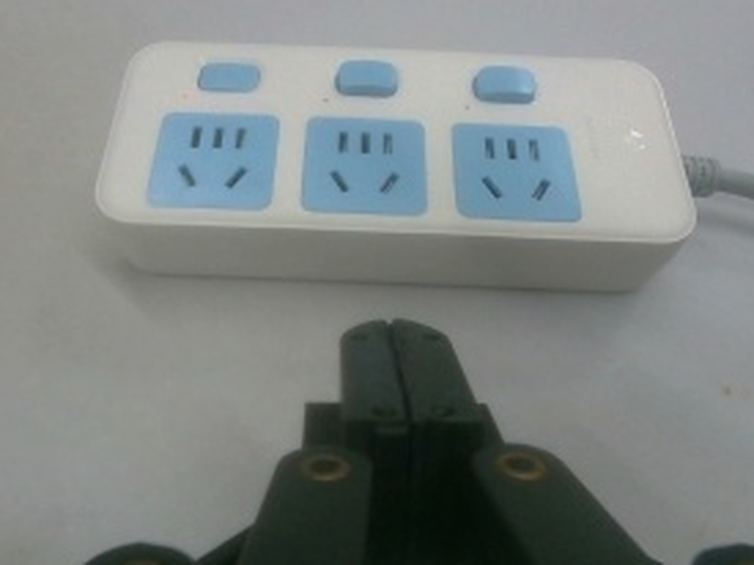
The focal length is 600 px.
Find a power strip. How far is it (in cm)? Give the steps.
Location: (393, 165)
Opposite edges: (106, 155), (684, 176)
Size in the image = sqrt((684 - 106)^2 + (176 - 155)^2) = 578 px
Actual size: about 16.4 cm
Depth = focal length * actual size / size in the image = 600 * 16.4 / 578 = 17.0 cm
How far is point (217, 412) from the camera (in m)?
0.17
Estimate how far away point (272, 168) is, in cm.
16.6
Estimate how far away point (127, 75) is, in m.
0.18
